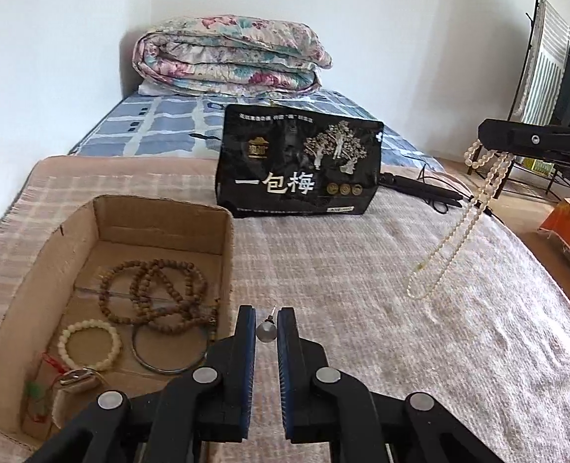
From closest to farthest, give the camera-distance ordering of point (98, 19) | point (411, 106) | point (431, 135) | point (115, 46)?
point (98, 19) → point (115, 46) → point (411, 106) → point (431, 135)

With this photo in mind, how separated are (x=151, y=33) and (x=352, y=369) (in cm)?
110.2

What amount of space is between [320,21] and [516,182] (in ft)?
6.773

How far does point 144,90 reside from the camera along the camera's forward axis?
95.0 centimetres

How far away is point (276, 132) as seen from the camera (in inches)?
14.97

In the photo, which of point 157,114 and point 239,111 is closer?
point 239,111

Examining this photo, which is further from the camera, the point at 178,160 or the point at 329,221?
the point at 178,160

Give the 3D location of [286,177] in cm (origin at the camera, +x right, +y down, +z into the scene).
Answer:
(0.2, -7.3, 40.8)

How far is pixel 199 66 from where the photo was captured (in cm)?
95.9

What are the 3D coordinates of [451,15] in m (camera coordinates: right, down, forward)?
(1.107, -1.392, 1.379)

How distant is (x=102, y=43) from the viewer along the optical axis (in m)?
0.639

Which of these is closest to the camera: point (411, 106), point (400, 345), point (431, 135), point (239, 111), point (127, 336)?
point (127, 336)

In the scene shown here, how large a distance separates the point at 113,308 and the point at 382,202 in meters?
0.457

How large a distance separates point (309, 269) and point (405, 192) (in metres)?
0.334

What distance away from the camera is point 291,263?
0.360 m

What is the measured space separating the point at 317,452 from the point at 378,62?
6.092 feet

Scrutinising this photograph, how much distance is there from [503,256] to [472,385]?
12.44 inches

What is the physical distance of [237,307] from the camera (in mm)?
293

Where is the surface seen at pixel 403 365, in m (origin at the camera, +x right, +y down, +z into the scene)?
(0.119, 0.131, 0.265)

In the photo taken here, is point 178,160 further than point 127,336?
Yes

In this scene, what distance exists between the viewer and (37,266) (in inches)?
7.86

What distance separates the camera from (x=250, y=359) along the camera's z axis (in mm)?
87

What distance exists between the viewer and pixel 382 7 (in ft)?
4.345
